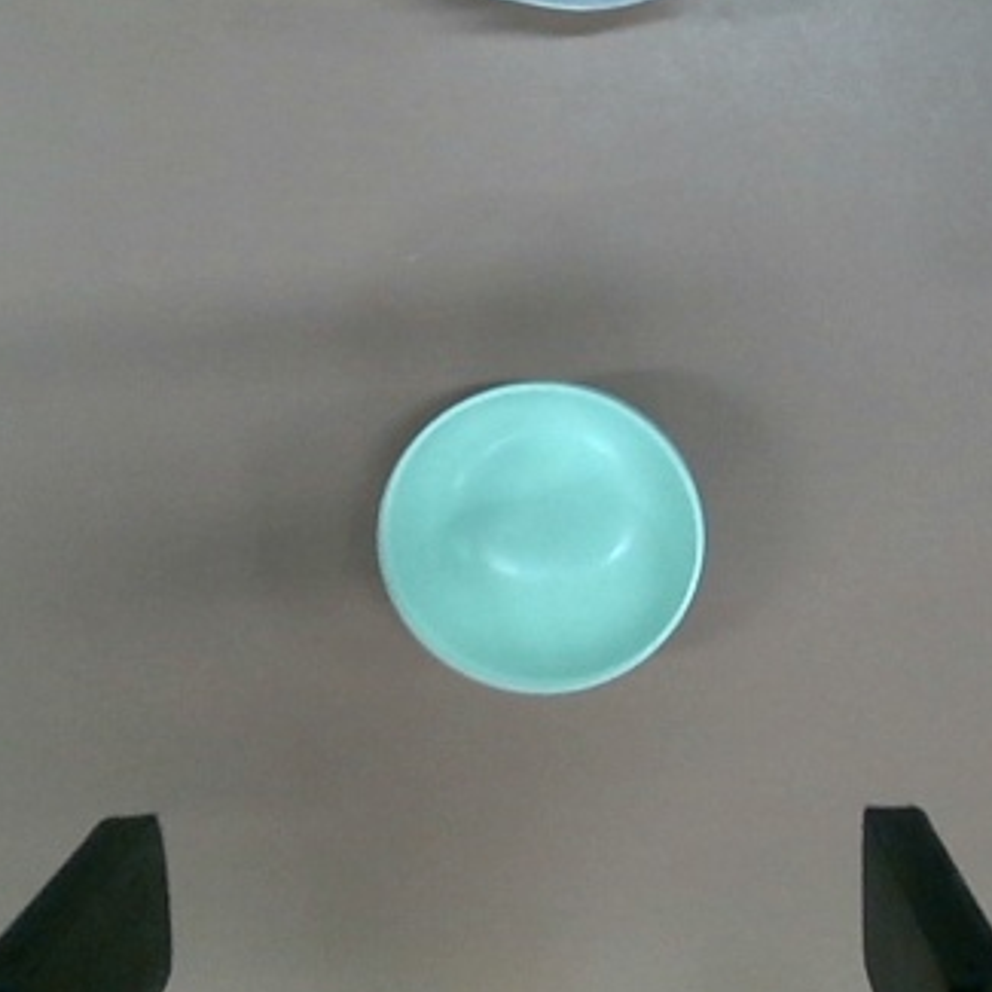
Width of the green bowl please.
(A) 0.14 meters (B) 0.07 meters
A
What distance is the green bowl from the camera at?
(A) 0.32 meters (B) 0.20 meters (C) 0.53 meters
C
